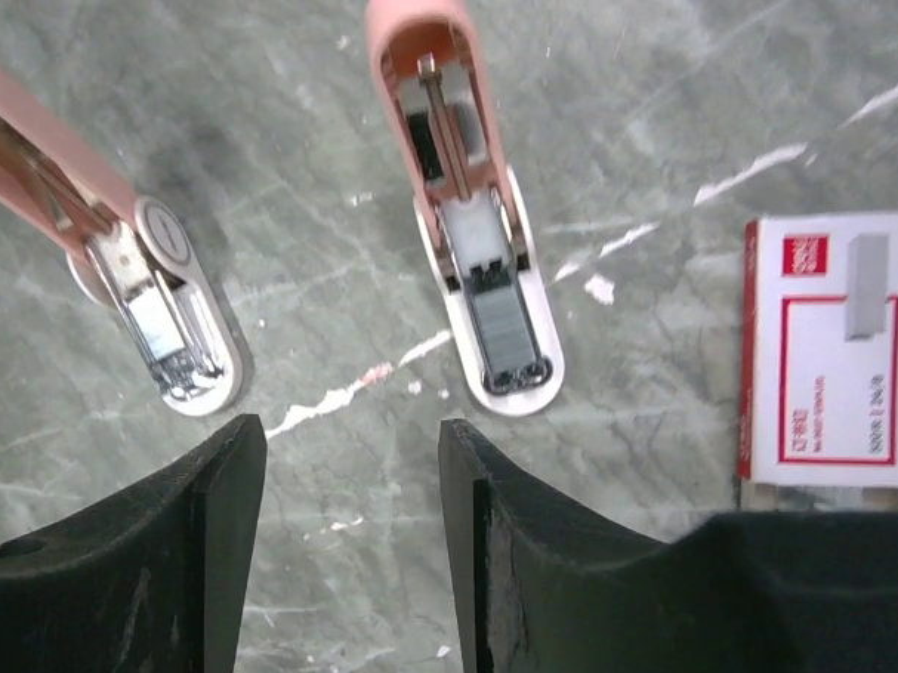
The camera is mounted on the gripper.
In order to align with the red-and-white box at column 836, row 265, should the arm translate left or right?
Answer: right
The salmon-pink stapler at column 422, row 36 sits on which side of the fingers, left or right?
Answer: right
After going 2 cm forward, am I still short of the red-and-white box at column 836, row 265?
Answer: yes
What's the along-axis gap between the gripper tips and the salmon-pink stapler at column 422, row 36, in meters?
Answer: around 0.04 m
